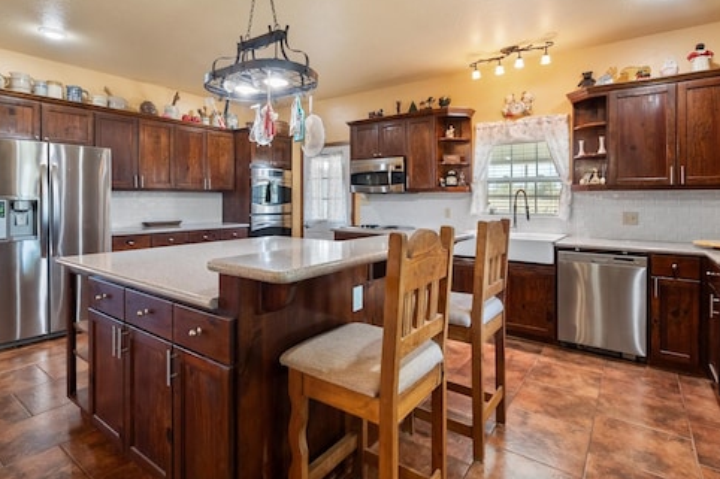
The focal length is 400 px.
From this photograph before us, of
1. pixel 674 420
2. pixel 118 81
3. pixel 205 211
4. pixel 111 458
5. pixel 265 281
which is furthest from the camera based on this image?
pixel 205 211

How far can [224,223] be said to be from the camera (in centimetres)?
563

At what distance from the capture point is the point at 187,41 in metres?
3.51

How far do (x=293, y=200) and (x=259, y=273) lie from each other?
4.59 metres

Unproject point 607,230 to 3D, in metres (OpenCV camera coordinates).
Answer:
(2.30, -0.10, 3.75)

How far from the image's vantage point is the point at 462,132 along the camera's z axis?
14.3 ft

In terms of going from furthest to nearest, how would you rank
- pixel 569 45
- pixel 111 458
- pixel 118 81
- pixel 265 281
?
pixel 118 81, pixel 569 45, pixel 111 458, pixel 265 281

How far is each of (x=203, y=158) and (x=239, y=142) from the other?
0.55 meters

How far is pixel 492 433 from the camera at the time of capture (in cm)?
226

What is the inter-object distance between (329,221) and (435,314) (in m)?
4.15

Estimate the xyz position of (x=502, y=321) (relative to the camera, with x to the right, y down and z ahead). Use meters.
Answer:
(0.79, 0.45, 2.27)

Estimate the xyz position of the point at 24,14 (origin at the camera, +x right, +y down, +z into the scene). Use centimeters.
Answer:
(-260, -175, 296)

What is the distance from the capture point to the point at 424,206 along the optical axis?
15.8ft

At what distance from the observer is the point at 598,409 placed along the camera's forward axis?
98.7 inches

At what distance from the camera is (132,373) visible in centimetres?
181

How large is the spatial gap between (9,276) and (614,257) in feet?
16.2

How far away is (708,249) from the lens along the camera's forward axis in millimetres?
2955

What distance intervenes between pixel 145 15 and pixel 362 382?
10.7ft

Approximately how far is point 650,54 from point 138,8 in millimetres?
4252

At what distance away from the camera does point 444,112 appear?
422 cm

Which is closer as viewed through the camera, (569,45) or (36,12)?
(36,12)

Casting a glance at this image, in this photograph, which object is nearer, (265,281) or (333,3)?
(265,281)

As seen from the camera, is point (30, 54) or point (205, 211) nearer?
point (30, 54)
